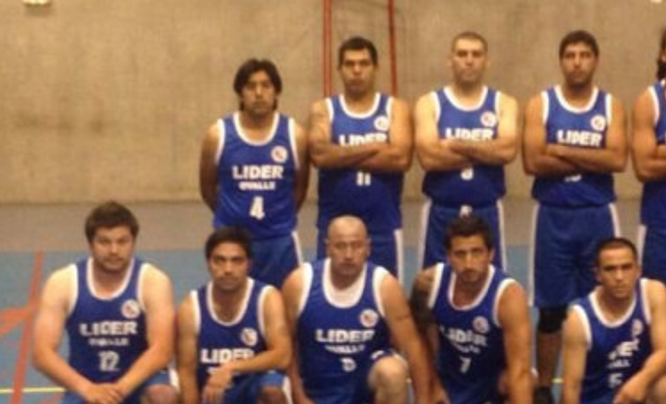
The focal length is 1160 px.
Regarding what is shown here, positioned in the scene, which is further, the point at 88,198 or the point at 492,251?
the point at 88,198

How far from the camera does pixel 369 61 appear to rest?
18.7ft

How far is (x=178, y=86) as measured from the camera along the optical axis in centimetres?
1427

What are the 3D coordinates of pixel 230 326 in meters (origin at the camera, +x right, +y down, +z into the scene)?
(-0.44, 0.53, 5.06)

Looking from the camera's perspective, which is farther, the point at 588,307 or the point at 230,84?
the point at 230,84

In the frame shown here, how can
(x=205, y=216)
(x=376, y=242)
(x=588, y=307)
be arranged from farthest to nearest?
(x=205, y=216)
(x=376, y=242)
(x=588, y=307)

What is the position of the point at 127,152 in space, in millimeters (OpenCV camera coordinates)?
(-2505, -615, 14445)

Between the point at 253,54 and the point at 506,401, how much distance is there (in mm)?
9027

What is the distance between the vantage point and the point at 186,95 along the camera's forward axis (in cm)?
1429

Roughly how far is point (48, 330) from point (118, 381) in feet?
1.19

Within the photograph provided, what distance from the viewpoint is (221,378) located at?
16.0 feet

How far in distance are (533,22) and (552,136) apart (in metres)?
8.58

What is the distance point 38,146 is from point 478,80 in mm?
9650

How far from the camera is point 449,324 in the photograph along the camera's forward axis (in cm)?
505

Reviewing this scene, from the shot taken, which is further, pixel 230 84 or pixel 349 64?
pixel 230 84

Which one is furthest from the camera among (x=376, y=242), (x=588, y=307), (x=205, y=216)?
(x=205, y=216)

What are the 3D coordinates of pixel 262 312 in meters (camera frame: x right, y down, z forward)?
(-0.30, 0.47, 5.02)

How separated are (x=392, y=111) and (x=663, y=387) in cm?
201

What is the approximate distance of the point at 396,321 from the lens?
4953 millimetres

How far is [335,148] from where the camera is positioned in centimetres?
585

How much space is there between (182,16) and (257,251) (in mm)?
8615

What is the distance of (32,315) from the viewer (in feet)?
27.5

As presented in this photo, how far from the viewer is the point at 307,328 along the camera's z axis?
5109mm
